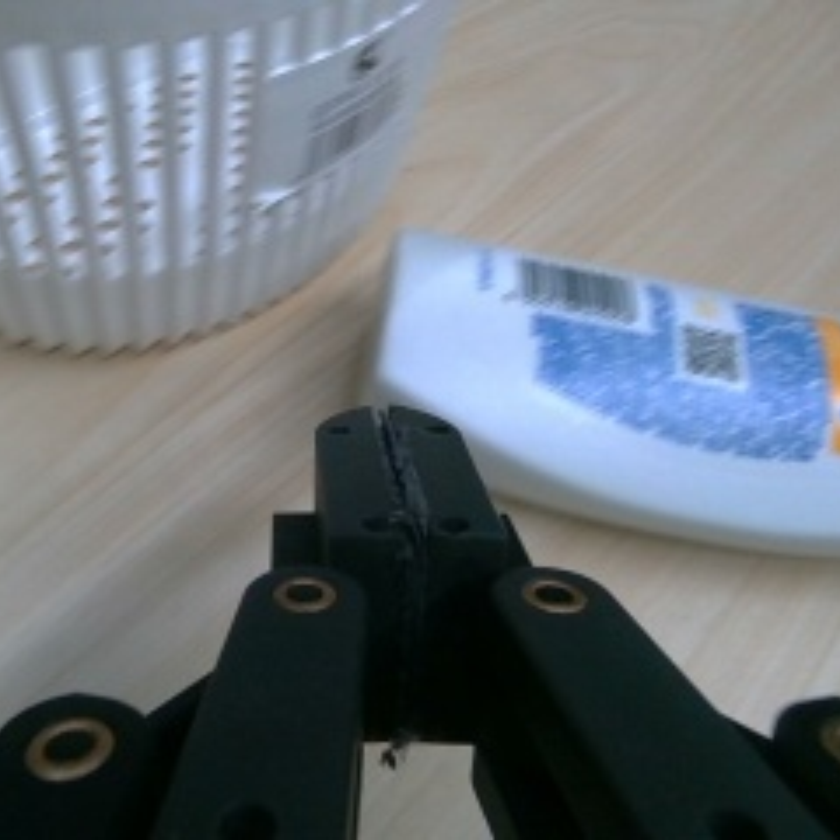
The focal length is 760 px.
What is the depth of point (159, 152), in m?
0.131
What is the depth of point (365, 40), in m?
0.136
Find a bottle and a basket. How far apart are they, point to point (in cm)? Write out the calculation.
Bottle: at (687, 411), depth ~ 15.2 cm
Basket: at (110, 159), depth ~ 13.0 cm
Offset in the image plane ~ 11.8 cm
Depth offset = 15.2 - 13.0 = 2.2 cm
Straight-line distance = sqrt(offset in the image plane**2 + depth offset**2) = sqrt(11.8**2 + 2.2**2) = 12.0 cm
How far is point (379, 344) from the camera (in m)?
0.160
